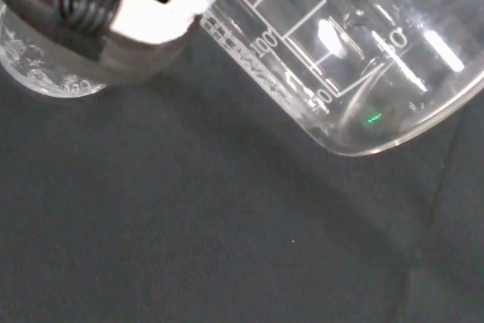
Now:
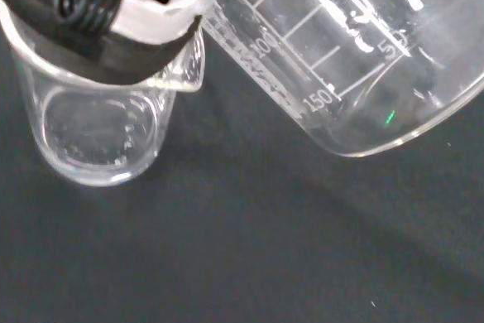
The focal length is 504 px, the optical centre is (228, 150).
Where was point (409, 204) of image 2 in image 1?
[341, 162]
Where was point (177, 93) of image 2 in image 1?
hidden
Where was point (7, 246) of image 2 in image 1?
out of view
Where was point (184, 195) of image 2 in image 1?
[136, 121]
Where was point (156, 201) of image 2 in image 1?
[108, 122]
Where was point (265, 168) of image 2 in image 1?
[219, 107]
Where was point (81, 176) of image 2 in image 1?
[31, 83]
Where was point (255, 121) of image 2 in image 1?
[217, 57]
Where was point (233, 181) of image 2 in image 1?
[187, 115]
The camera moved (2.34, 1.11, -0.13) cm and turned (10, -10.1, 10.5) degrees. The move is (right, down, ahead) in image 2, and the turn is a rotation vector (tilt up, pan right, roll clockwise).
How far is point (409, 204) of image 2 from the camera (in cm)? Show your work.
In image 1: (341, 162)
Lens distortion: small
With the camera's turn undone = (341, 162) rotated by (-10, 10.1, -10.5) degrees = (450, 223)
Disparity in x = 450 - 409 = 41 px
Pixels from centre = 450 - 228 = 222 px
Depth = (focal length * move right - pixels from centre * move ahead) / disparity = (504 * 2.34 - 222 * (-0.13)) / 41 = (1179.36 - (-28.86)) / 41 = 1208.22 / 41 = 29.5 cm
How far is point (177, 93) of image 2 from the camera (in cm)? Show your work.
In image 1: hidden, so can't triangulate
Depth by eye ~ 28.2 cm
